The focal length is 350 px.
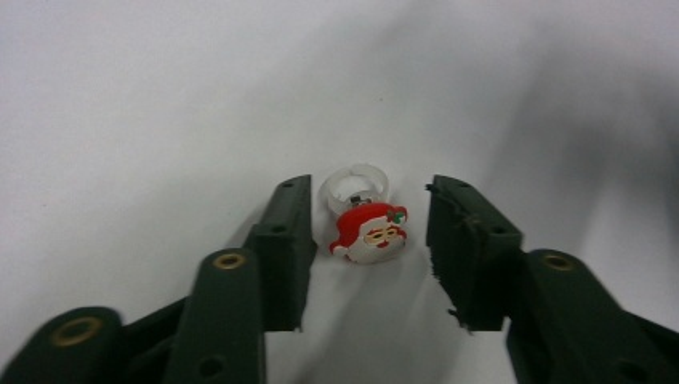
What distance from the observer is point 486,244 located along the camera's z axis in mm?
69

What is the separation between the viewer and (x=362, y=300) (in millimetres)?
104

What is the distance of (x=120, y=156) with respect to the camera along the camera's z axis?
0.370 feet

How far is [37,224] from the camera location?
10.0 cm

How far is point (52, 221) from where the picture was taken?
101 millimetres

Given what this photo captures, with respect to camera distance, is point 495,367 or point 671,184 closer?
point 495,367

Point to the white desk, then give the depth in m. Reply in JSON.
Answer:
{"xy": [144, 96], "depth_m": 0.124}

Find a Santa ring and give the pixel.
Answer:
[367, 223]

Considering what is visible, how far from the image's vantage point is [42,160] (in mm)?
108

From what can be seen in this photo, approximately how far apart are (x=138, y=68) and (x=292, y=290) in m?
0.11

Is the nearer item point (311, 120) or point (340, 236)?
point (340, 236)

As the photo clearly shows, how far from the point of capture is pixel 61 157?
110 mm

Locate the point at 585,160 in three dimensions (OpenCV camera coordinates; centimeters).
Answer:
(10.2, -1.3, 14.1)

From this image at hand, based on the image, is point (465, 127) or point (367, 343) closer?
point (367, 343)

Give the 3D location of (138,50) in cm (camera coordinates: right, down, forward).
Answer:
(-7.7, -5.5, 13.3)

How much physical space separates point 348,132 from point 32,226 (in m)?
0.10

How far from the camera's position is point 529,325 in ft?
0.21

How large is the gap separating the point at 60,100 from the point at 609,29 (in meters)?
0.26
